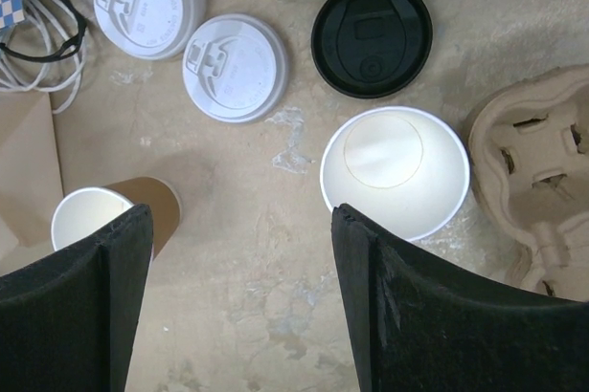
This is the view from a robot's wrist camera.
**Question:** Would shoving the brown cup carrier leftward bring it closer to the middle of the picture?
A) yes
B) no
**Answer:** A

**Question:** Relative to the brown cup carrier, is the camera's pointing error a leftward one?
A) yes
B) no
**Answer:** A

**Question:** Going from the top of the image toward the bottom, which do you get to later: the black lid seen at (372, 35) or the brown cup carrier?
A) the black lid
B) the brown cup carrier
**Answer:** B

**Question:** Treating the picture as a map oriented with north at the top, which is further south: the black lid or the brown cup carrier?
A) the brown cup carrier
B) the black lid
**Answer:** A

